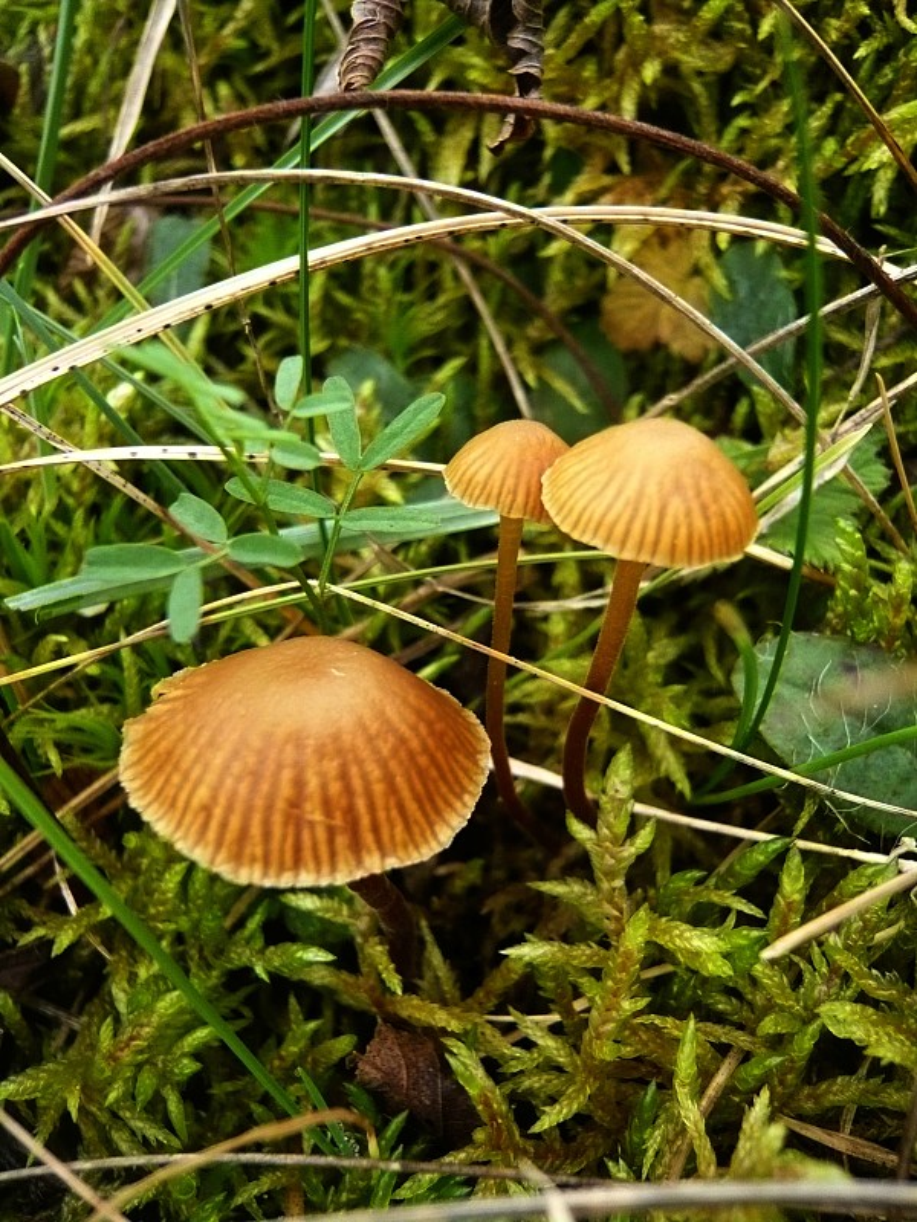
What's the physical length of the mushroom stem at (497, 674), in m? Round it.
roughly 0.03 meters
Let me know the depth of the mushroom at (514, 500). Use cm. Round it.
roughly 11 centimeters
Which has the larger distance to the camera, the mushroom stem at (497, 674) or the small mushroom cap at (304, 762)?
the mushroom stem
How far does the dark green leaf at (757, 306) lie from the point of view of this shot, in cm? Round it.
roughly 15 centimeters
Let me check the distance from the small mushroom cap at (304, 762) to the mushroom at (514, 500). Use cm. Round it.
roughly 3 centimeters
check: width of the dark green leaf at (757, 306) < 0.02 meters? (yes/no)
yes
